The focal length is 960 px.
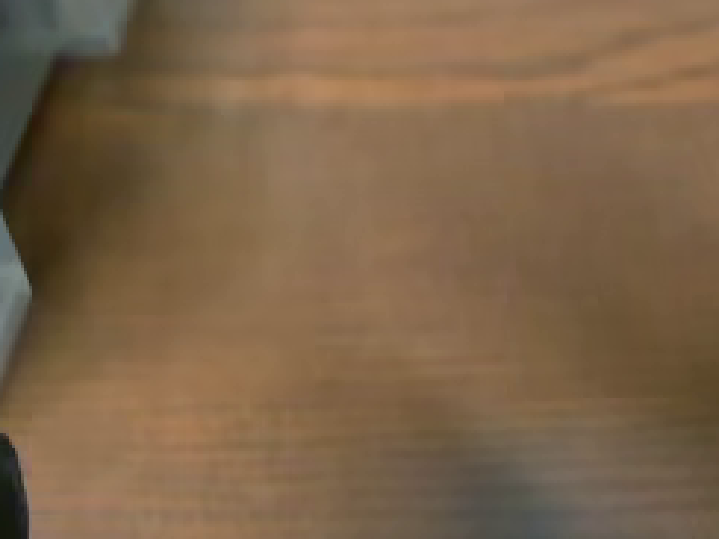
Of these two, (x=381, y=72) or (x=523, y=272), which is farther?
(x=381, y=72)

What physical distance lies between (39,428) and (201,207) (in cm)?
7.9

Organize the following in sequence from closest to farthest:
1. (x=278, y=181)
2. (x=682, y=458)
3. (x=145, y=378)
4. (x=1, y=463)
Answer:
(x=1, y=463), (x=682, y=458), (x=145, y=378), (x=278, y=181)

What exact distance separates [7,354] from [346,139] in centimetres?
11.7

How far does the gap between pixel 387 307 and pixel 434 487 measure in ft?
0.181

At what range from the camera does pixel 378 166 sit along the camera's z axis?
0.306m

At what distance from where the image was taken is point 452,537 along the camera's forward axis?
232 millimetres

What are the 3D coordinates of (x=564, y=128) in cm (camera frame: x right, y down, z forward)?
(6.8, -4.7, 30.8)

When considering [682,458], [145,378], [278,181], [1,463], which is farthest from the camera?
[278,181]

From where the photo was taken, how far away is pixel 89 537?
0.245 m

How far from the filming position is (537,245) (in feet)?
0.919

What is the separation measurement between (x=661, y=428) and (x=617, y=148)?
9.9 cm

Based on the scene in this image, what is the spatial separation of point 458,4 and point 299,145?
0.294 ft

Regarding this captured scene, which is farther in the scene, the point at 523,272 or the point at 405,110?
the point at 405,110

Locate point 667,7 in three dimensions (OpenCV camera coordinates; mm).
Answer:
(115, -98, 339)

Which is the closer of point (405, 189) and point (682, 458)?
point (682, 458)

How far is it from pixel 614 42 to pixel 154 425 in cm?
20.0

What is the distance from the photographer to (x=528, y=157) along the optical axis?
0.302 m

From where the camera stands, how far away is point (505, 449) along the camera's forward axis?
24.4 cm

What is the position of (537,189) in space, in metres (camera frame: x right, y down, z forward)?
(0.056, -0.025, 0.294)

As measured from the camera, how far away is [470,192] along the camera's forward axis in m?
0.296

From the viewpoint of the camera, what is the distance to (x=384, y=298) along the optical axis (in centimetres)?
27.6

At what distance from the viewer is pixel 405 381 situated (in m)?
0.259
